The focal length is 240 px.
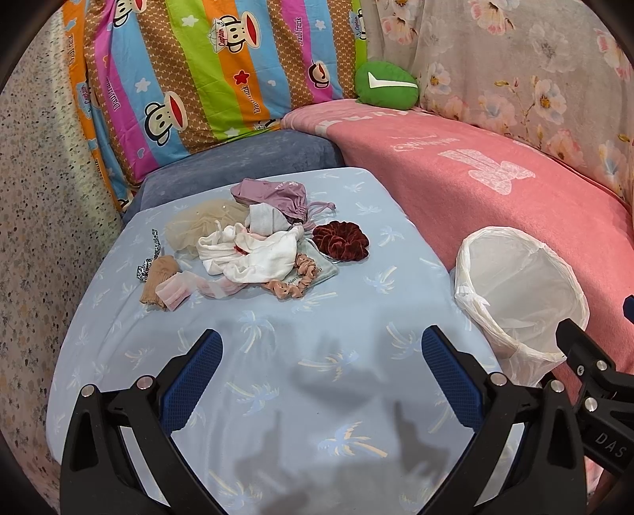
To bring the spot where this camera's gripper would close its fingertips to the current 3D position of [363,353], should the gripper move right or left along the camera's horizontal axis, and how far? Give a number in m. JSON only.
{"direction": "right", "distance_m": 0.042}

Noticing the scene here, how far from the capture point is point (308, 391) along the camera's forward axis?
0.208m

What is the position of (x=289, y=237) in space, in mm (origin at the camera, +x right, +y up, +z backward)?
(-43, 28, -315)

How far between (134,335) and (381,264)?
0.368 metres

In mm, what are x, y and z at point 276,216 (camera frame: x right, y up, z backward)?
(-69, 65, -358)

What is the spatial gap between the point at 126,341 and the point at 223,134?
0.942 meters

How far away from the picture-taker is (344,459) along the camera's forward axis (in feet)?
0.516

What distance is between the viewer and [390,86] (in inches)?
39.15

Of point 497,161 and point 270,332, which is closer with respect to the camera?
point 270,332

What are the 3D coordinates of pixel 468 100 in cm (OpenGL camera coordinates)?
(67.5, 73.6, -80.3)

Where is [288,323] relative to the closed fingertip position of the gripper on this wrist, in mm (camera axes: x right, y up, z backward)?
(-39, -37, -137)

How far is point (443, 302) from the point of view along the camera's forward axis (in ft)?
0.880

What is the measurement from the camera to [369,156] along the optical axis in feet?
2.125

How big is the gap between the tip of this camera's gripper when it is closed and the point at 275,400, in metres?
0.132

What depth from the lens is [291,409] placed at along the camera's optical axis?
0.196 m

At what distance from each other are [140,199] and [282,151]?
2.039 feet

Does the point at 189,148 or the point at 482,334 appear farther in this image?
the point at 189,148

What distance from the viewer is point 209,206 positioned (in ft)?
1.189

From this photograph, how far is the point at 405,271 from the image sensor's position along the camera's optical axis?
311 mm

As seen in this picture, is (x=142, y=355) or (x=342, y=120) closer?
(x=142, y=355)

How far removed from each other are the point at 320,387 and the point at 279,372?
44 millimetres

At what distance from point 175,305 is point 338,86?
4.105 feet

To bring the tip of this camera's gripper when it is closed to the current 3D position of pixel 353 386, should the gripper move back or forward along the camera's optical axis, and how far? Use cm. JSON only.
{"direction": "forward", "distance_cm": 7.9}

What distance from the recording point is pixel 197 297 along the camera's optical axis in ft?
1.001

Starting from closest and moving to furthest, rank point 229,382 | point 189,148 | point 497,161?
1. point 229,382
2. point 497,161
3. point 189,148

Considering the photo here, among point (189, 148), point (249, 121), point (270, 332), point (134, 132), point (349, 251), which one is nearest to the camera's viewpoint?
point (270, 332)

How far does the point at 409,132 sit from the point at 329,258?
592 millimetres
